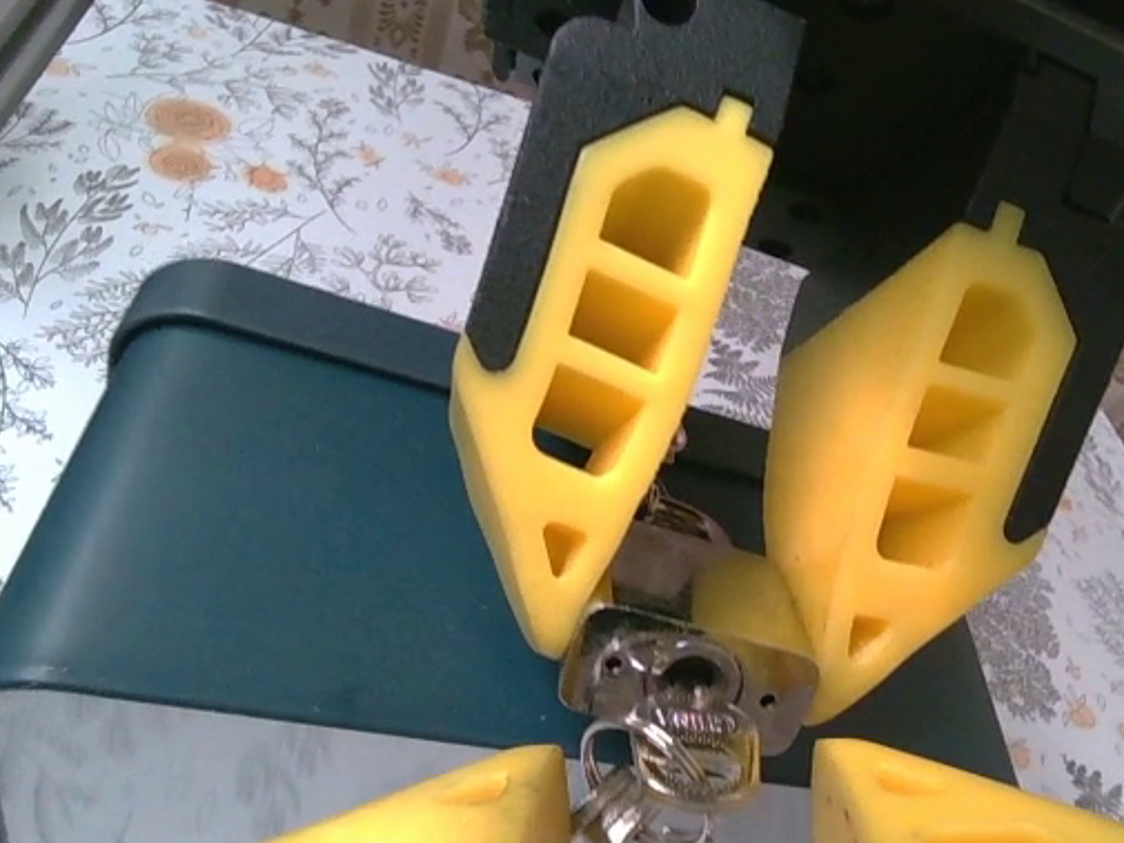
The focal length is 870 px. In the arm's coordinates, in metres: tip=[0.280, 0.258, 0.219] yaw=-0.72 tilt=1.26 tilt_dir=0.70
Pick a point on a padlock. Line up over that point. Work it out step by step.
Padlock: at (699, 757)
Going straight down, the gripper lands at: (691, 784)
Error right in the image ~ 0.001 m
Error up in the image ~ 0.003 m
Image right, in the arm's axes = (cos(yaw), sin(yaw)) = (cos(-0.72), sin(-0.72)) = (0.752, -0.659)
Image up, in the arm's axes = (-sin(yaw), cos(yaw)) = (0.659, 0.752)
Move = error right * image right + error up * image up = 0.001 * (0.752, -0.659) + 0.003 * (0.659, 0.752) = (0.003, 0.002) m
Target = tip + move = (0.280, 0.258) + (0.003, 0.002) = (0.283, 0.260) m
Length of the move = sqrt(0.003**2 + 0.002**2) = 0.004 m
Lined up before moving (within 0.02 m)? 0.004 < 0.02, so yes
